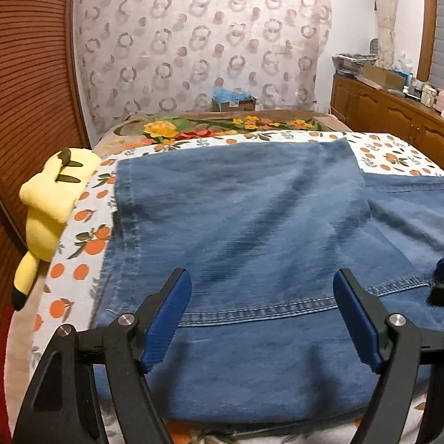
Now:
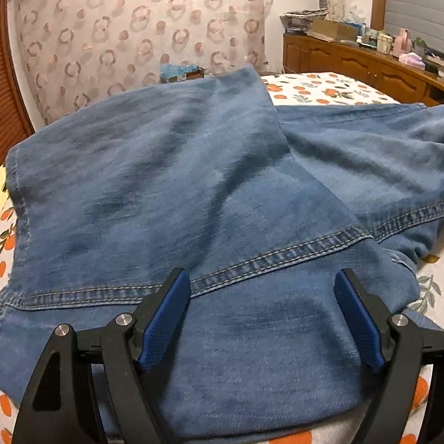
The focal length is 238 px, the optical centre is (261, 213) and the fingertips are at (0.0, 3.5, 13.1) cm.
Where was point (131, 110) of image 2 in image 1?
[257, 160]
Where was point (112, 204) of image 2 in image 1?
[248, 243]
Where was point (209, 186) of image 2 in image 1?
[325, 236]
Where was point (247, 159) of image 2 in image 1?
[348, 220]
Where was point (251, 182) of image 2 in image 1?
[350, 238]
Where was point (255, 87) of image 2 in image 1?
[349, 161]
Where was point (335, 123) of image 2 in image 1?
[397, 193]
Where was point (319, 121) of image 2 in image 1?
[386, 189]
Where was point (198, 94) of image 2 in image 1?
[309, 157]
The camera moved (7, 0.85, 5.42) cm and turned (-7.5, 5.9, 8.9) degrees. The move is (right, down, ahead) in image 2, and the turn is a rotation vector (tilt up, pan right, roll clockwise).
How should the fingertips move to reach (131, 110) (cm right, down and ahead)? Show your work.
Same point in image 1: (257, 160)
Lens distortion: too large to triangulate
Depth: about 16.1 cm
Right of the camera: about -10.8 cm
Down from the camera: about -8.5 cm
Offset = (right, down, depth) - fingertips = (-10.8, -8.5, 16.1) - (0.0, 3.5, 13.1) = (-10.8, -12.0, 3.0) cm
Between the fingers? no
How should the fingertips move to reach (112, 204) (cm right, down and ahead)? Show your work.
Same point in image 1: (248, 243)
Lens distortion: too large to triangulate
Depth: about 13.2 cm
Right of the camera: about -9.6 cm
Down from the camera: about -0.6 cm
Offset = (right, down, depth) - fingertips = (-9.6, -0.6, 13.2) - (0.0, 3.5, 13.1) = (-9.6, -4.1, 0.1) cm
Between the fingers? no
